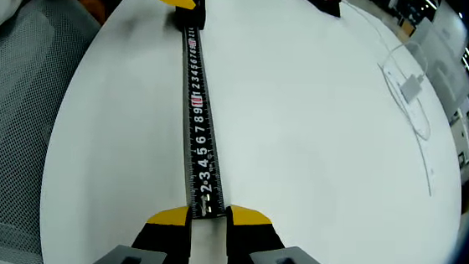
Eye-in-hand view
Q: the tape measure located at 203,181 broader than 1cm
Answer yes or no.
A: Yes
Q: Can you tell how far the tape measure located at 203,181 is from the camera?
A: Around 12.2cm
